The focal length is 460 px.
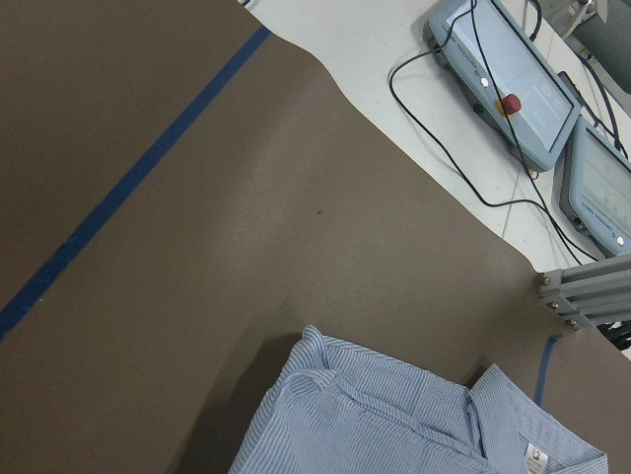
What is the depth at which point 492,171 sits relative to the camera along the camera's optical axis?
686 millimetres

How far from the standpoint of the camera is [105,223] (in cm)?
27.5

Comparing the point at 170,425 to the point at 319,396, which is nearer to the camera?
the point at 170,425

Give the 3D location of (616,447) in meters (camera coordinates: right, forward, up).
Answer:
(0.315, 0.476, -0.218)

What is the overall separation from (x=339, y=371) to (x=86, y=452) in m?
0.165

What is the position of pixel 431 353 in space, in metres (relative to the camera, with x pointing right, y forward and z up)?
(0.096, 0.381, -0.094)

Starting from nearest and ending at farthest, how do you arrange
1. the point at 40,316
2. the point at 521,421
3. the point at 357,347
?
the point at 40,316, the point at 357,347, the point at 521,421

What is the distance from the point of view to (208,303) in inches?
11.60

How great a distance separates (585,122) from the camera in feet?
2.714

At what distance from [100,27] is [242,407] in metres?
0.269

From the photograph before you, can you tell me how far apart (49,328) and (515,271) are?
411 mm

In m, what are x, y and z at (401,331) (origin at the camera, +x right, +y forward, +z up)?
(0.069, 0.371, -0.074)

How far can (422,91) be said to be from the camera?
2.143ft

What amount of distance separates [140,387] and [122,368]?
0.015 meters

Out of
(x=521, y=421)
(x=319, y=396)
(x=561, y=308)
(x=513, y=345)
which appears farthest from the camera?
(x=561, y=308)

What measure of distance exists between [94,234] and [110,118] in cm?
8.0

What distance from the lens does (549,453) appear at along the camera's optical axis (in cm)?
41.6

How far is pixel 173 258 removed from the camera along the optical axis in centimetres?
29.1

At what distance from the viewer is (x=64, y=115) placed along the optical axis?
0.281 m

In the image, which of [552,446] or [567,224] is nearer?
[552,446]

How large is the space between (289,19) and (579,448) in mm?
559

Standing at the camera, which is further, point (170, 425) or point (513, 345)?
point (513, 345)

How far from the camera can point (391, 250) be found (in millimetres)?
391
